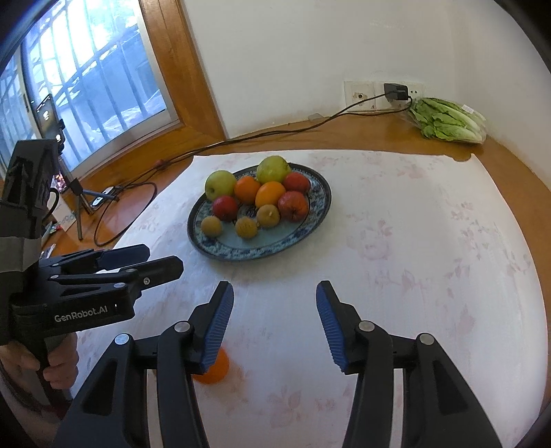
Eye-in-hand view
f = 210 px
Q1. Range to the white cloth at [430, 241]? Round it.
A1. It's 17 centimetres away.

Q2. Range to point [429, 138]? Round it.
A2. It's 33 centimetres away.

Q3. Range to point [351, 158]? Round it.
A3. It's 31 centimetres away.

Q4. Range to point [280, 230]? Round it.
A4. It's 22 centimetres away.

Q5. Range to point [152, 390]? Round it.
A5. It's 13 centimetres away.

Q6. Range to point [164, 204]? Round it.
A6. It's 33 centimetres away.

